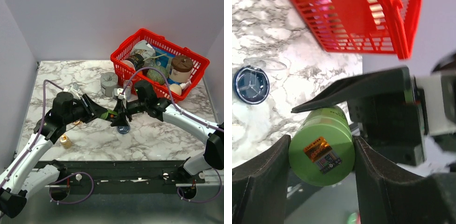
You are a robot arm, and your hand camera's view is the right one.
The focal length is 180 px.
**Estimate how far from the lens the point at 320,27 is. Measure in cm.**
In this image, the depth of the point at 320,27 is roughly 46 cm.

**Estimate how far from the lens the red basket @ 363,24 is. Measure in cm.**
In this image, the depth of the red basket @ 363,24 is roughly 40 cm.

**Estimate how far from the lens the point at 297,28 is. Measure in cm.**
In this image, the depth of the point at 297,28 is roughly 45 cm.

